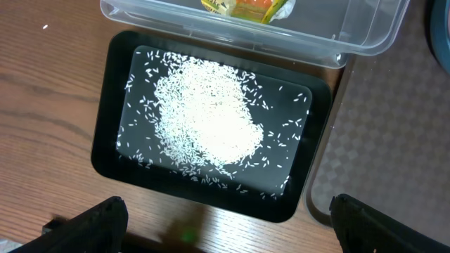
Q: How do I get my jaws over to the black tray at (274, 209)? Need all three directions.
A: Right by 0.066 metres; down by 0.167 metres; forward by 0.160 metres.
